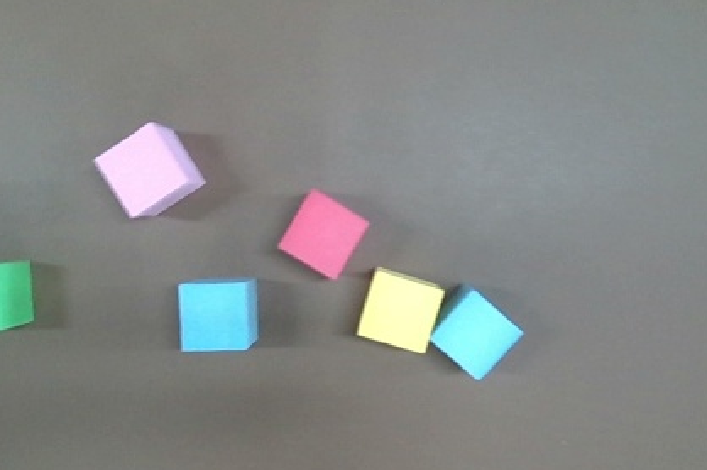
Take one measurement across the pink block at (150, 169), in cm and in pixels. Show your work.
Actual span ≈ 7.2 cm
Endpoints: (113, 193), (183, 149)
Span in the image = √((183 − 113)² + (193 − 149)²) = 83 px
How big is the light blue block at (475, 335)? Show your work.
Actual span ≈ 6.8 cm
Endpoints: (443, 307), (501, 357)
Span in the image = √((501 − 443)² + (357 − 307)²) = 77 px
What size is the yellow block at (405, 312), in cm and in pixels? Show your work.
Actual span ≈ 6.5 cm
Endpoints: (365, 300), (435, 321)
Span in the image = √((435 − 365)² + (321 − 300)²) = 73 px
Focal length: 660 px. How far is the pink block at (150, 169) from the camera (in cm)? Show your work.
Depth = focal length × actual span ÷ span in the image = 660 × 7.2 ÷ 83 = 57.3 cm
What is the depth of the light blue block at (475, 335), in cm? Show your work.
Depth = focal length × actual span ÷ span in the image = 660 × 6.8 ÷ 77 = 58.3 cm
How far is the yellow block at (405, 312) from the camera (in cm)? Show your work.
Depth = focal length × actual span ÷ span in the image = 660 × 6.5 ÷ 73 = 58.8 cm
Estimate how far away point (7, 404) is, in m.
0.654
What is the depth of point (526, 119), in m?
0.616
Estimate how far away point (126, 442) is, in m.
0.659
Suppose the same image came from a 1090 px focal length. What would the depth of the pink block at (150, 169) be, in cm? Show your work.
Depth = focal length × actual span ÷ span in the image = 1090 × 7.2 ÷ 83 = 94.6 cm
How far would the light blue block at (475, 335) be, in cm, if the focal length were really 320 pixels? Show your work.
Depth = focal length × actual span ÷ span in the image = 320 × 6.8 ÷ 77 = 28.3 cm
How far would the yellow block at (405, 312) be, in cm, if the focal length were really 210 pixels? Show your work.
Depth = focal length × actual span ÷ span in the image = 210 × 6.5 ÷ 73 = 18.7 cm
